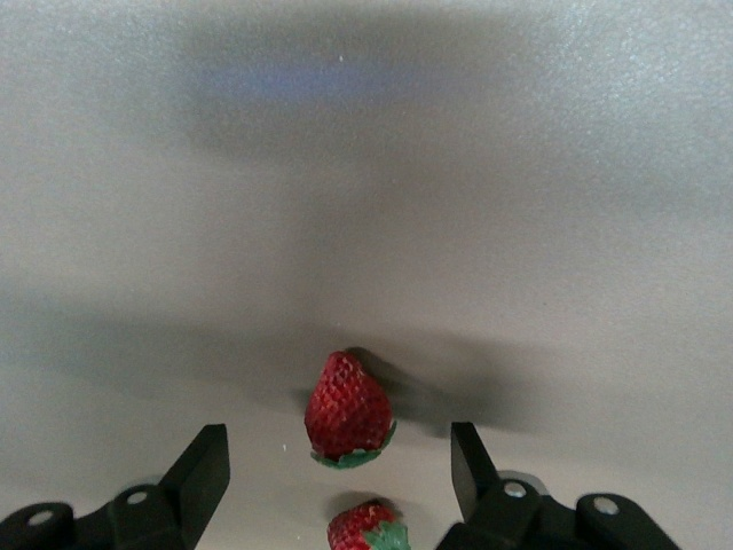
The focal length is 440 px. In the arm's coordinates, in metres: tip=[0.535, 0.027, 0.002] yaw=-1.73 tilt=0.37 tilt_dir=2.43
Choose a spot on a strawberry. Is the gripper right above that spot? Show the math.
Strawberry: at (349, 430)
Where the gripper would land: (340, 438)
Error right in the picture ≈ 0.007 m
Error up in the picture ≈ 0.018 m
Picture right, in the arm's axes = (cos(yaw), sin(yaw)) = (cos(-1.73), sin(-1.73)) = (-0.159, -0.987)
Picture up, in the arm's axes = (-sin(yaw), cos(yaw)) = (0.987, -0.159)
Move = error right × picture right + error up × picture up = 0.007 × (-0.159, -0.987) + 0.018 × (0.987, -0.159) = (0.017, -0.010) m
Goal = tip + move = (0.535, 0.027) + (0.017, -0.010) = (0.552, 0.017) m
Length of the move = √(0.017² + (-0.010)²) = 0.01972 m
Lined up (within 0.02 m)? 0.01972 < 0.02, so yes
